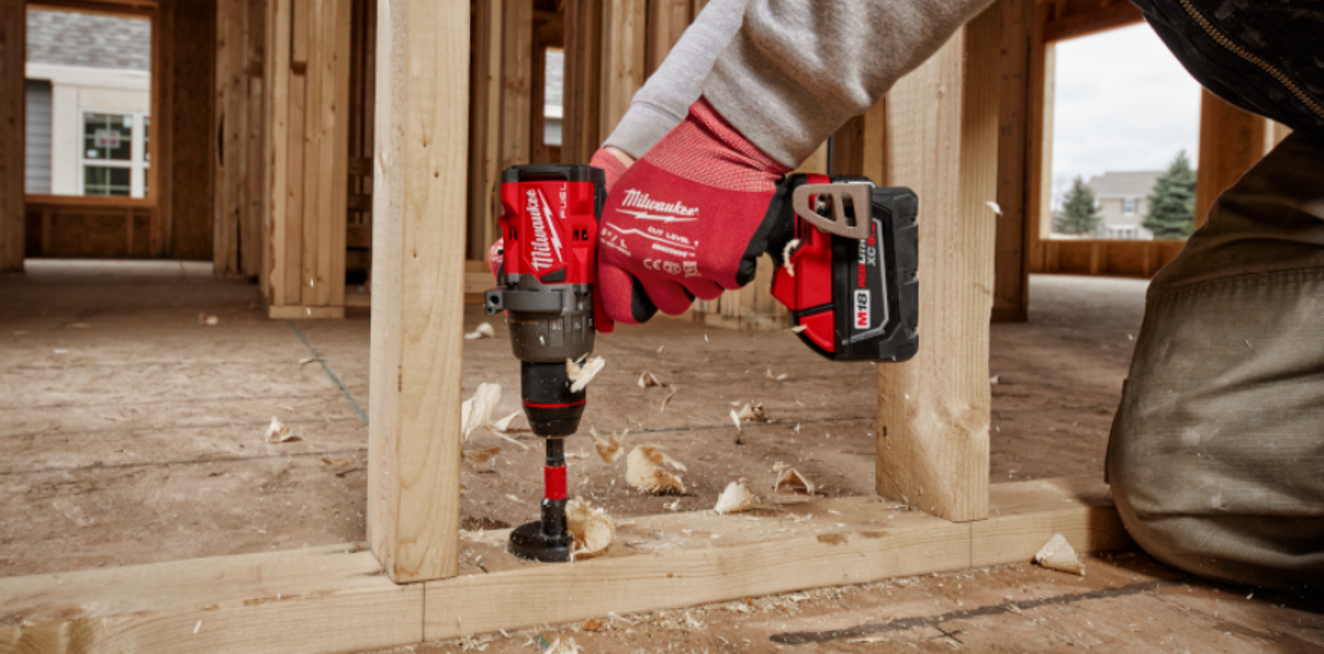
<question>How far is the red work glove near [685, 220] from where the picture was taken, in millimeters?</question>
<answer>The depth is 575 millimeters.</answer>
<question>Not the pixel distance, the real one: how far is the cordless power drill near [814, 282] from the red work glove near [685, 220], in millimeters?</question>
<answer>About 79 millimeters apart.</answer>
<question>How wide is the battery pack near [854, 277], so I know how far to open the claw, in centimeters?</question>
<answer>It measures about 7.5 centimeters.</answer>
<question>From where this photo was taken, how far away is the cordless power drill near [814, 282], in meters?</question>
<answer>It's about 0.602 meters away.</answer>
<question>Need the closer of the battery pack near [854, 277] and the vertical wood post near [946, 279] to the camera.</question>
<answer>The battery pack is the nearer one.</answer>
